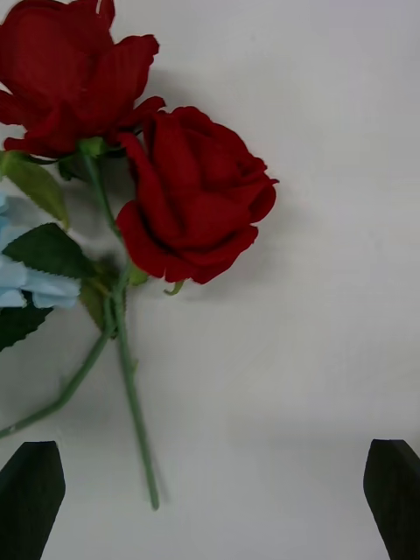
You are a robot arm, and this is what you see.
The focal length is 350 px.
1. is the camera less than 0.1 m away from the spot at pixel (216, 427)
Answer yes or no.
no
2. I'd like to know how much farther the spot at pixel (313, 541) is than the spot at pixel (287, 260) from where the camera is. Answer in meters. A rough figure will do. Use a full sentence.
The extra depth of the spot at pixel (313, 541) over the spot at pixel (287, 260) is 0.04 m.
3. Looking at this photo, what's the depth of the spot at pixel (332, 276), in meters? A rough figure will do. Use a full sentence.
The spot at pixel (332, 276) has a depth from the camera of 0.21 m.
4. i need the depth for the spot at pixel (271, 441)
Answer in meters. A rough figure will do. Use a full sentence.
The spot at pixel (271, 441) has a depth from the camera of 0.24 m.
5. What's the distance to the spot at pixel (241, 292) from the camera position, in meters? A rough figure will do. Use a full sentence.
The camera sees the spot at pixel (241, 292) at a depth of 0.22 m.
